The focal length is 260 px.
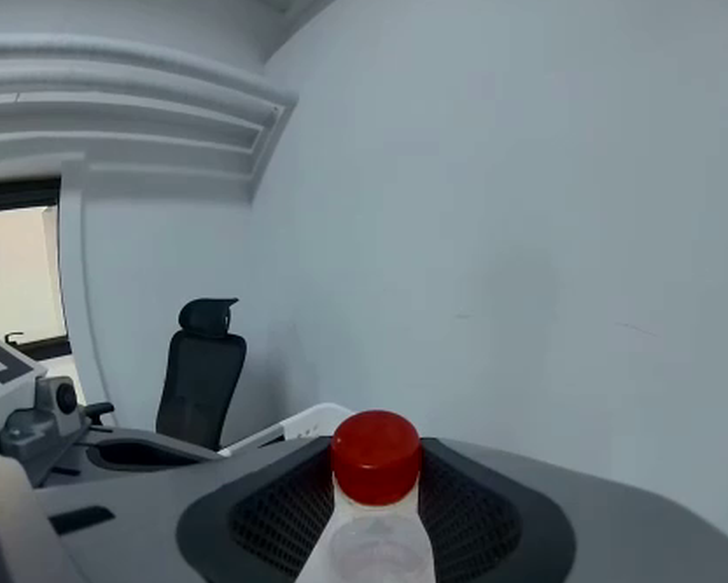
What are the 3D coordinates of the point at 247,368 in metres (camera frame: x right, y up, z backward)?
(-0.734, -0.477, -1.562)

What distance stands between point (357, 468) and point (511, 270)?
675 millimetres

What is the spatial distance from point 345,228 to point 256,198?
30.89 inches

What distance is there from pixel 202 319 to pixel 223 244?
23.36 inches

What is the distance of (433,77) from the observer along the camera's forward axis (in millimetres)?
697

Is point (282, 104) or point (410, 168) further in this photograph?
point (282, 104)

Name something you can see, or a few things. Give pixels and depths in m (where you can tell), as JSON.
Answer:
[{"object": "small clear bottle", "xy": [380, 573]}, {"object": "red cap", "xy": [377, 461], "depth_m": 0.083}]

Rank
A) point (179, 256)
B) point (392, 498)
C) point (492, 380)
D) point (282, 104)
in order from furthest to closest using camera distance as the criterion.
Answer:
point (179, 256)
point (282, 104)
point (492, 380)
point (392, 498)

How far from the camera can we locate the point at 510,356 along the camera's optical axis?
64.2cm

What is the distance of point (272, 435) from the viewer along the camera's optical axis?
0.323 metres

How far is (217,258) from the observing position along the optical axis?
1431mm

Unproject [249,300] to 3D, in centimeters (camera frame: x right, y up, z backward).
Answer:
(-71.0, -5.1, -158.2)

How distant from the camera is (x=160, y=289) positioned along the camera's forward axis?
1218mm

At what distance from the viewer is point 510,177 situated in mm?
601

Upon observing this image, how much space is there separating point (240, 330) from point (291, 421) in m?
1.364

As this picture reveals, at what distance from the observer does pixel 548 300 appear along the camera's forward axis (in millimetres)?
569

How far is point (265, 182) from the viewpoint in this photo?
138.7 cm

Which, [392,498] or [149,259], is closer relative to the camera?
[392,498]
